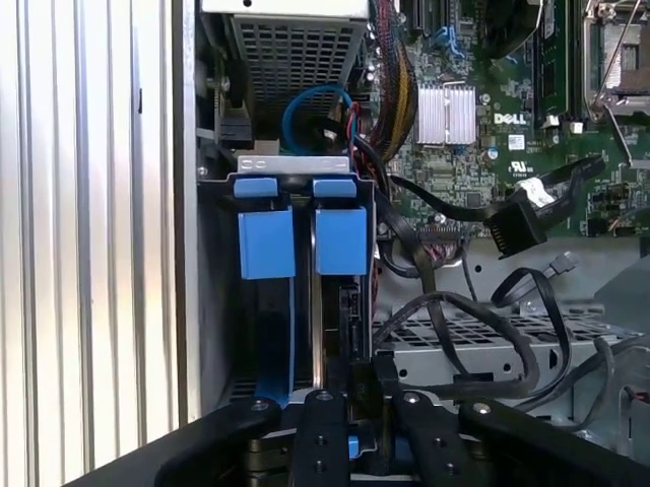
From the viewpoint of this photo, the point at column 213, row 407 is 0.18 m away.
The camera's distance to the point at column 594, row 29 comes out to 0.31 m.
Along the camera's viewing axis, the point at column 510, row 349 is 0.23 m out.
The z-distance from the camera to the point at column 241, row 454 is 0.10 m.
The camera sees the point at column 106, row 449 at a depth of 0.31 m.
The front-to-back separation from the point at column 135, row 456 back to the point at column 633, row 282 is 0.17 m.
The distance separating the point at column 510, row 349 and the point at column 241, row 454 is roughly 0.18 m.
